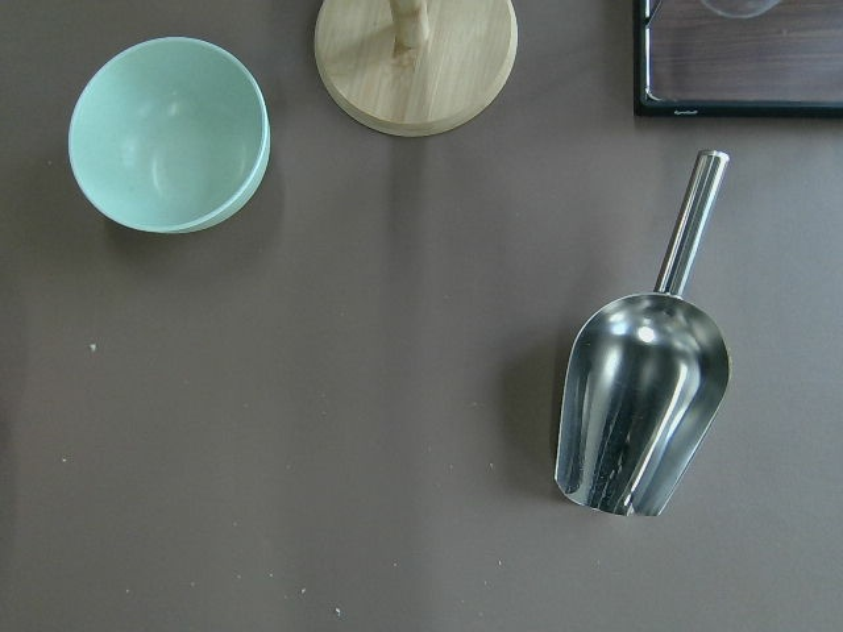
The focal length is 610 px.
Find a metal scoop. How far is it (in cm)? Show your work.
Pixel: (648, 365)
Endpoints: (605, 307), (730, 365)
Apparent size = sqrt((730 - 605)**2 + (365 - 307)**2) = 138 px
True size ~ 8.3 cm
Depth = focal length * true size / apparent size = 610 * 8.3 / 138 = 36.7 cm
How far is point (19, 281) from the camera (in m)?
0.453
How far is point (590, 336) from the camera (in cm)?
38.8
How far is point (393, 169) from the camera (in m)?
0.446
